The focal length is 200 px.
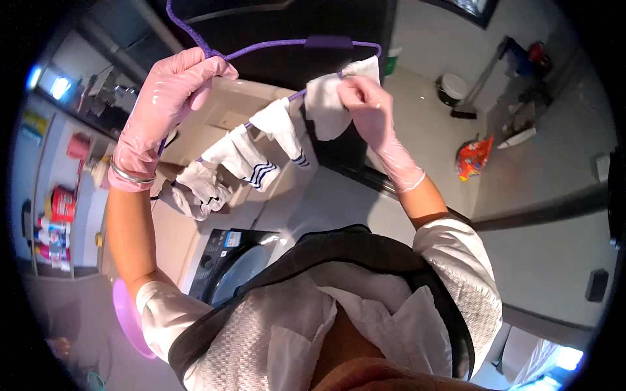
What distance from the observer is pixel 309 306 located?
0.207 meters

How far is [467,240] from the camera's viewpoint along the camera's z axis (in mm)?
224

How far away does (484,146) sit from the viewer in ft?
3.328

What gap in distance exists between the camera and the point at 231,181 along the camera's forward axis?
0.638 m

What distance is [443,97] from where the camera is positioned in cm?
148.1

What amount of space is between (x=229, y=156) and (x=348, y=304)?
0.256 meters

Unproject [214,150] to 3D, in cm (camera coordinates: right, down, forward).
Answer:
(-14.7, -6.5, 24.8)

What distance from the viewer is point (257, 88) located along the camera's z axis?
79.9 centimetres

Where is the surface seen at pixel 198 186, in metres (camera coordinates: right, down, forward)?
(-0.196, -0.017, 0.283)

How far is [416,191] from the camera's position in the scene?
306mm

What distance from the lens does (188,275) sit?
0.511 metres

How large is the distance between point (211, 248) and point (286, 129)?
0.576 meters

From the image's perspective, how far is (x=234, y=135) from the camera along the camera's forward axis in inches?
9.74

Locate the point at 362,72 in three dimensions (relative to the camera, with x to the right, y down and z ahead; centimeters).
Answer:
(6.5, -19.0, 25.6)

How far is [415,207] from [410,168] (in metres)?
0.071
